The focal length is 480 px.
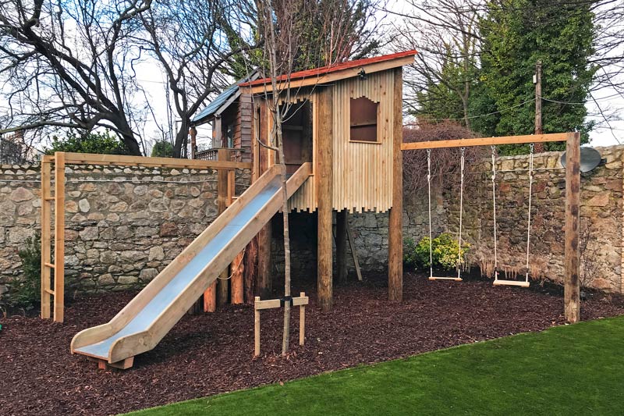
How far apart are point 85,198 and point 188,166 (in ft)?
5.95

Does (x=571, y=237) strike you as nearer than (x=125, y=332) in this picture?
No

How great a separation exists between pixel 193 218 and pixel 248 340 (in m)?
3.36

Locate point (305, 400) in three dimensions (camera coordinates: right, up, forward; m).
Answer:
(-0.06, -1.67, 4.22)

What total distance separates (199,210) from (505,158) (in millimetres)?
6508

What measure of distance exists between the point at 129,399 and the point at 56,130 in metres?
13.0

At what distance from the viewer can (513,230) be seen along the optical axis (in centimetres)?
1025

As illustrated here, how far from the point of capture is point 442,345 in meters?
5.80

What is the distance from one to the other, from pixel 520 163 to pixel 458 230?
2275 mm

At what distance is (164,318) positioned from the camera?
5020 mm

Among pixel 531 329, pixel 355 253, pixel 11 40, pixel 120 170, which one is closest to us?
pixel 531 329

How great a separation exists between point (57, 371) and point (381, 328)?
3787 mm

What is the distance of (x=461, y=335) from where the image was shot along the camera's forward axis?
622cm

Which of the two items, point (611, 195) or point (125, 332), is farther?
point (611, 195)

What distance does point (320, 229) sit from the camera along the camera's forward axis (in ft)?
23.4

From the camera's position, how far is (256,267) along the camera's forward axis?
7.93 meters

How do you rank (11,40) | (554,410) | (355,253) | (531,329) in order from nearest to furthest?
1. (554,410)
2. (531,329)
3. (355,253)
4. (11,40)

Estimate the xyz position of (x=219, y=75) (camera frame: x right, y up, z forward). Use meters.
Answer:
(-3.66, 5.25, 19.17)

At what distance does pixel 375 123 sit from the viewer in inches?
352

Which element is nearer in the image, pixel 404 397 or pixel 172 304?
pixel 404 397

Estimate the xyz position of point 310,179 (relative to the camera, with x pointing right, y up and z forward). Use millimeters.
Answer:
(-29, 419, 7223)

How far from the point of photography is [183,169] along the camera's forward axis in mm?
8477

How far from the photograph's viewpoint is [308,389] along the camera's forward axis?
4438 mm
